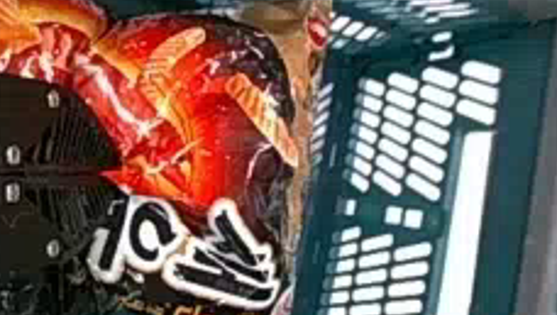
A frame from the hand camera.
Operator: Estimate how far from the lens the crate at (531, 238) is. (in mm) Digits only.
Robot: 213
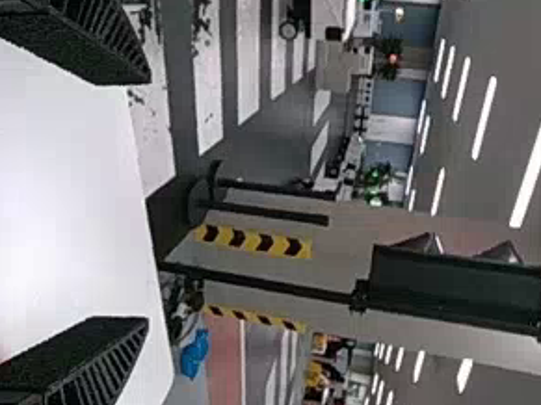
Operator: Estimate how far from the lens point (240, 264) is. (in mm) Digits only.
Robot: 2801
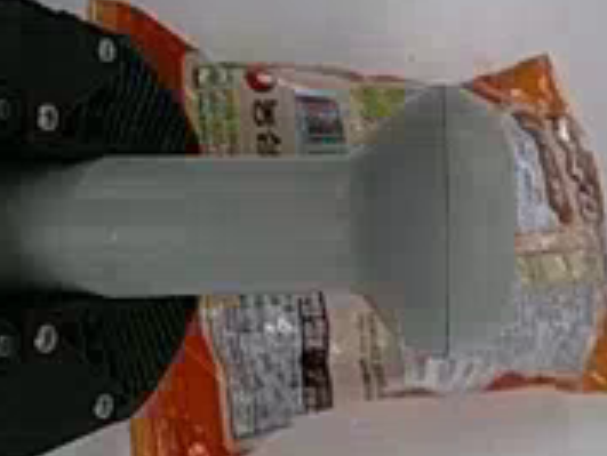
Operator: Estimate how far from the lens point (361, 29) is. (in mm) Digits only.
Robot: 368
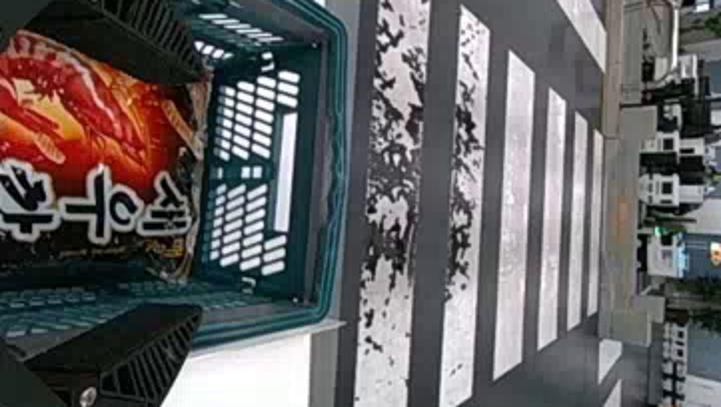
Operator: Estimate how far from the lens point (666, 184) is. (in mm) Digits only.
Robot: 7513
